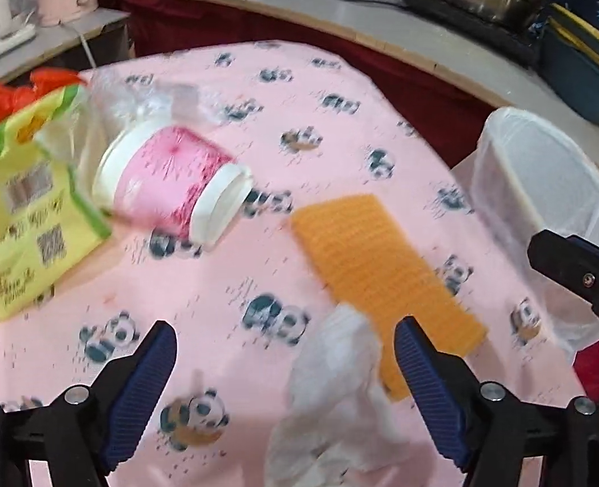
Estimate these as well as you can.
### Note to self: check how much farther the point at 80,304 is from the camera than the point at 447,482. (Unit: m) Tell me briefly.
That's about 0.034 metres.

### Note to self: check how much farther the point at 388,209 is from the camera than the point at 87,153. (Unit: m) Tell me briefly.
That's about 0.081 metres.

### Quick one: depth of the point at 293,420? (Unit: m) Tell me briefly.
Close to 0.163 metres.

